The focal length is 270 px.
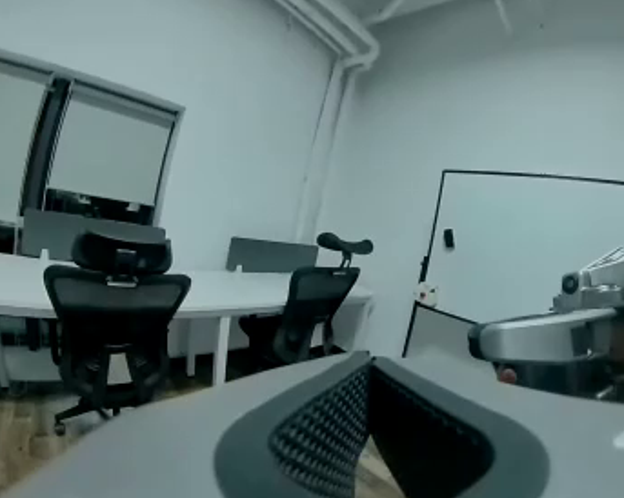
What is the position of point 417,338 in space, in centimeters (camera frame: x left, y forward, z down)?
(-66.6, 166.7, 60.1)

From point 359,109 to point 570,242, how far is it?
2.064 metres

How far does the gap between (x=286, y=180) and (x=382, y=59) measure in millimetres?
1525

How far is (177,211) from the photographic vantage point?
1.731 meters

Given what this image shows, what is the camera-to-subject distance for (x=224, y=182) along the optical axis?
1.900 m

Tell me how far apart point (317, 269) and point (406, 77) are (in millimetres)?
1857

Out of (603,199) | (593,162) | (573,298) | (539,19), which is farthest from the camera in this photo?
(539,19)

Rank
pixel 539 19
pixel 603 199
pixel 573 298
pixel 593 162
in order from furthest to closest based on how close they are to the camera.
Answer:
pixel 539 19 > pixel 593 162 > pixel 603 199 > pixel 573 298

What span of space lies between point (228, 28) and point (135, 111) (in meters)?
0.857

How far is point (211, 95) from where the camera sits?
1.684 meters

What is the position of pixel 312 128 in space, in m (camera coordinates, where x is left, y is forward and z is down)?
(0.024, 2.263, -1.048)

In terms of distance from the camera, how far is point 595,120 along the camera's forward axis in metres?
1.020

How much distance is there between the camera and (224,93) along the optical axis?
68.38 inches

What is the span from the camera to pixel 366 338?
85.85 inches

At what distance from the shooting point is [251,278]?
6.306 ft

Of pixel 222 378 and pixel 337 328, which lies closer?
pixel 222 378

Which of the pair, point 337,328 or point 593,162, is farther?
point 337,328

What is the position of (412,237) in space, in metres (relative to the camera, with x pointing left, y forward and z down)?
(-0.740, 1.948, -0.082)

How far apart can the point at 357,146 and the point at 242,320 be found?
1.725 metres

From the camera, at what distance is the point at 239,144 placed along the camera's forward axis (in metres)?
1.901

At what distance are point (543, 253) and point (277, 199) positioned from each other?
6.190 feet

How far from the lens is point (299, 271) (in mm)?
1470

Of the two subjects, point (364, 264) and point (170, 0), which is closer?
point (170, 0)
